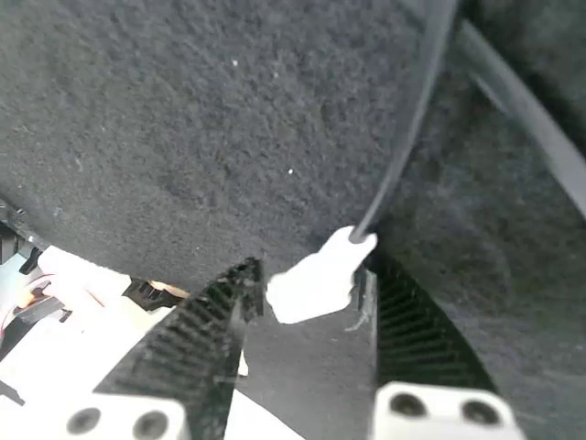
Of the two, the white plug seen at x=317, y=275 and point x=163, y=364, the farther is the white plug seen at x=317, y=275.
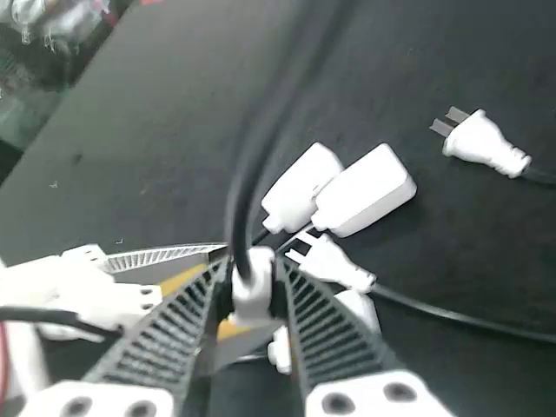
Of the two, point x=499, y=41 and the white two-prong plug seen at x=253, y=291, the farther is point x=499, y=41.
